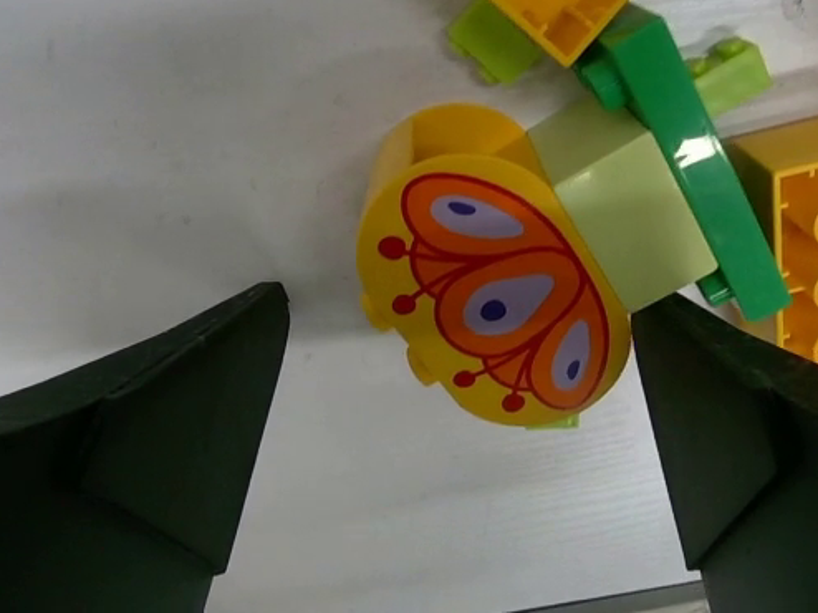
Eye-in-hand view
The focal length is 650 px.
### Which way, right or left, must a person slide the pale green block at 625,206 in this image to put it in line with the gripper?
left

### With respect to the pale green block at 625,206, what is the relative position of the dark green brick at 699,174 along the camera's left/right, up/down and forward/back axes? Use centimeters.
right: 1.3 cm, then up: 0.5 cm, then back: 0.2 cm

